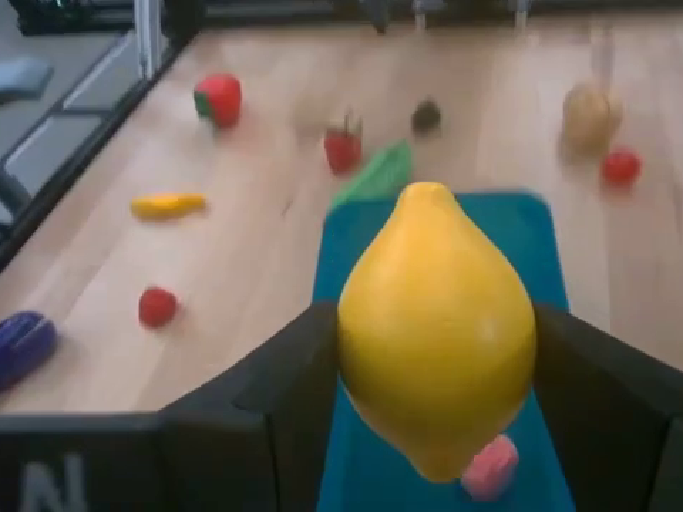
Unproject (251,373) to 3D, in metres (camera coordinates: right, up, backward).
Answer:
(-0.013, -0.017, -0.070)

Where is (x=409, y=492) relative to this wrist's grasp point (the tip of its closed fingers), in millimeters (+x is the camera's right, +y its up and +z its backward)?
(16, -104, -130)

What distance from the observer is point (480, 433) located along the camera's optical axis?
0.091 metres

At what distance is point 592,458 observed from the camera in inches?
2.82

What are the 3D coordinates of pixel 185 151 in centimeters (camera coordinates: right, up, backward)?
(-15.0, 10.2, -46.6)

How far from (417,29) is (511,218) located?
1.152ft

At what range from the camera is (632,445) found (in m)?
0.062

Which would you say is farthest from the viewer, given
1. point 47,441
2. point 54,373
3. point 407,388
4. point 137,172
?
point 137,172

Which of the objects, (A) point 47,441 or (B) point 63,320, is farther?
(B) point 63,320

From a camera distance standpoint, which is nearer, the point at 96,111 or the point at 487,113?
the point at 487,113

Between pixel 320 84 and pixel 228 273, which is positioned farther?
pixel 320 84

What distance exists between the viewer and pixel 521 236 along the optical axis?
0.266 meters

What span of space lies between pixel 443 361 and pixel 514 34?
49.7cm

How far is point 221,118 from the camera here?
46.5 centimetres

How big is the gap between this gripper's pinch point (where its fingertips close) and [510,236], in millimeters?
184

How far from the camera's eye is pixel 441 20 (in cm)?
51.8

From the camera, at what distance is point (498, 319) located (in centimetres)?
8.8

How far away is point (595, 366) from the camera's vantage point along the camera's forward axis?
70 mm

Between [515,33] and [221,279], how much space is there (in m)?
0.395

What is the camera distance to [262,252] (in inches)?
14.25

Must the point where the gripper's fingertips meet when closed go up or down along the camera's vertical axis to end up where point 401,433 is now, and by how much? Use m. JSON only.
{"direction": "down", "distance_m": 0.018}

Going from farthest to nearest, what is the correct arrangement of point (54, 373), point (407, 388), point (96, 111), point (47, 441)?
point (96, 111)
point (54, 373)
point (407, 388)
point (47, 441)

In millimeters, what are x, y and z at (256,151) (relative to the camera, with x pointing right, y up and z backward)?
(-78, 98, -441)

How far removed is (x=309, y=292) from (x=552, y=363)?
0.831 feet

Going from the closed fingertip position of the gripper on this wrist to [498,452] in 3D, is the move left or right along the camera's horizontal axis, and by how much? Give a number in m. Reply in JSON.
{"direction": "right", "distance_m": 0.055}

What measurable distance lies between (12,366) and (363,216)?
25.1cm

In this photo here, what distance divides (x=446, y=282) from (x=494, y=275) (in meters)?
0.011
